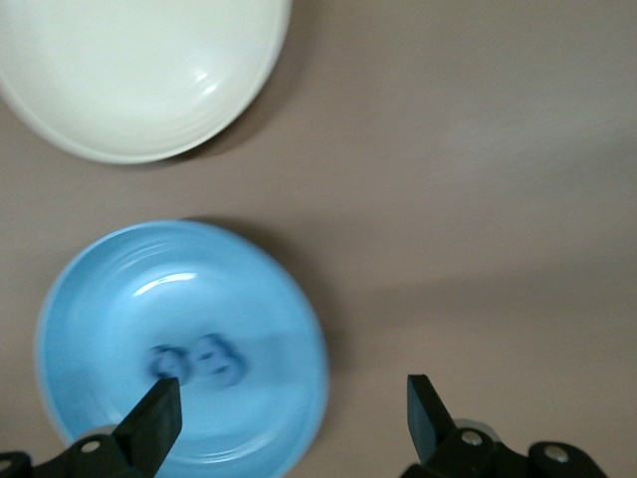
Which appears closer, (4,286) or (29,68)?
(29,68)

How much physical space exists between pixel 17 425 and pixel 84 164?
8.36 inches

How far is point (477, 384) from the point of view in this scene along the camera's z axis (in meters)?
0.25

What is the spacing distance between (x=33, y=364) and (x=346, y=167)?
0.28m

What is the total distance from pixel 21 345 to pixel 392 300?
0.28 metres

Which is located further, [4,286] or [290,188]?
[4,286]

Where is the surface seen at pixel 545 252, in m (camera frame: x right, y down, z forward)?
(0.140, 0.007, 0.238)

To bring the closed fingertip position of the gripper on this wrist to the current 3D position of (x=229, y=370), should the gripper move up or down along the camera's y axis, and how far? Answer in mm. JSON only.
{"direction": "down", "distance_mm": 28}

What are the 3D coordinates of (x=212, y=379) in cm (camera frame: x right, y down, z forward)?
(-7.4, 9.5, 26.2)

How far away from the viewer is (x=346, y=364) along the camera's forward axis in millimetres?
262

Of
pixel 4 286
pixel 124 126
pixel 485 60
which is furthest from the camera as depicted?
pixel 4 286

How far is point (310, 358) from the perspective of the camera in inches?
9.78

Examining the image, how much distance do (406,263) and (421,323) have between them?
41 mm

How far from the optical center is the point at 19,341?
287mm

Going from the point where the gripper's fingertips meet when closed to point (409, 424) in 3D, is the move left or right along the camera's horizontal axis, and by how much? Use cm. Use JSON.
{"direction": "right", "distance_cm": 4.5}

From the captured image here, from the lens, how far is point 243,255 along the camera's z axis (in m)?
0.24

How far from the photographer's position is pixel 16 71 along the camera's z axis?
0.24m

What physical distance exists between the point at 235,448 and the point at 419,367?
0.454ft

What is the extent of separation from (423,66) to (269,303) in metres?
0.17

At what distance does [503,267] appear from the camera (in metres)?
0.24

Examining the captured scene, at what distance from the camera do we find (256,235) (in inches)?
10.08

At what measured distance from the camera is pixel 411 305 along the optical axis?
0.25 meters

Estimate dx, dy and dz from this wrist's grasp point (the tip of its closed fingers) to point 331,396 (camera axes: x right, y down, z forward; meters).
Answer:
(0.018, 0.049, 0.102)

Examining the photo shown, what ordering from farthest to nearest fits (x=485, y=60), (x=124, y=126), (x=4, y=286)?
(x=4, y=286) > (x=124, y=126) > (x=485, y=60)

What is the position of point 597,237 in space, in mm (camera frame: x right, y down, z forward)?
(169, -2, 233)

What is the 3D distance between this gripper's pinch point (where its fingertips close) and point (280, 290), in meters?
0.09

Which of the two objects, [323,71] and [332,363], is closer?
[323,71]
